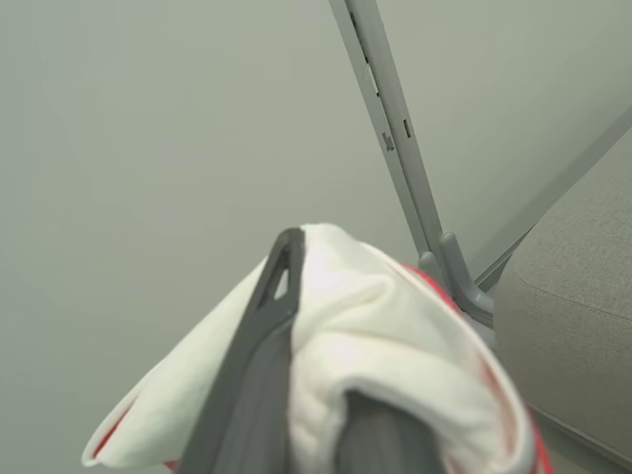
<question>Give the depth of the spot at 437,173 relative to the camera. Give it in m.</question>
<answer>0.901 m.</answer>
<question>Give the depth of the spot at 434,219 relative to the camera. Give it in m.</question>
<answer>0.923 m.</answer>
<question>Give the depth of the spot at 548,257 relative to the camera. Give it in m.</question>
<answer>0.618 m.</answer>
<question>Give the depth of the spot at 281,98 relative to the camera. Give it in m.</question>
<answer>0.684 m.</answer>
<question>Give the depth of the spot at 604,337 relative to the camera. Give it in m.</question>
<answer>0.525 m.</answer>
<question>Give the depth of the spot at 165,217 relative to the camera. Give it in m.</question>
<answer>0.627 m.</answer>
